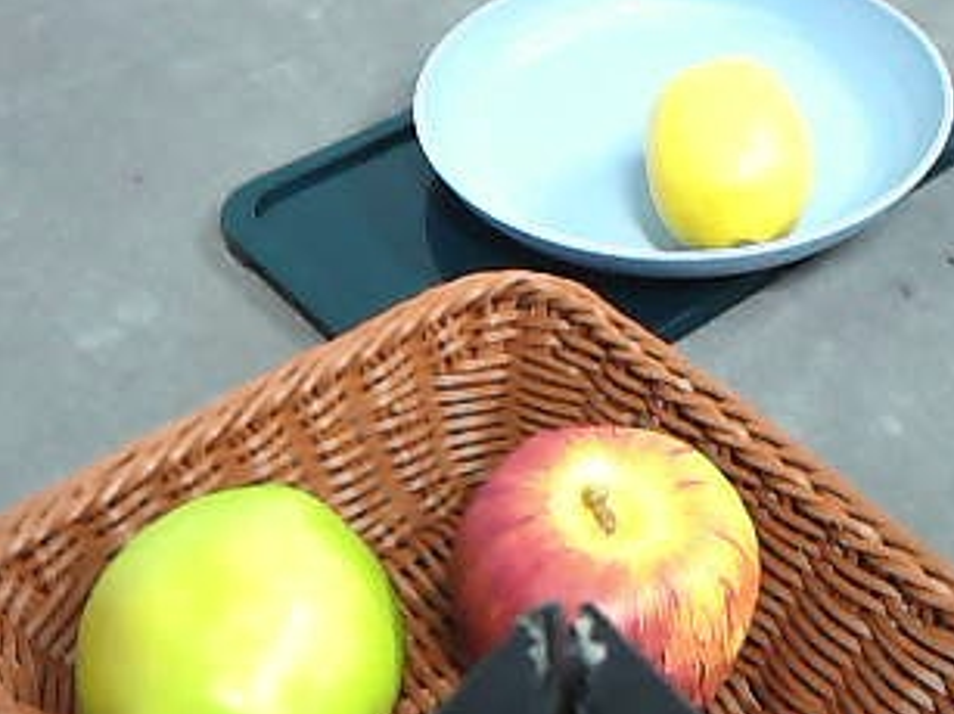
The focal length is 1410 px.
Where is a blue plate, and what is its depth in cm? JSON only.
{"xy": [536, 94], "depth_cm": 57.2}
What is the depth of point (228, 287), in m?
0.51
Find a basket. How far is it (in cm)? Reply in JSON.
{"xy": [890, 693], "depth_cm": 33.5}
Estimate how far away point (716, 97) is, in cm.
47.9
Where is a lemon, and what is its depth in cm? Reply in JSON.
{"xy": [731, 166], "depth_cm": 46.4}
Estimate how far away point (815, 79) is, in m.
0.57
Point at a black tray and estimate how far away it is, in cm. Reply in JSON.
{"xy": [349, 228], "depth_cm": 52.4}
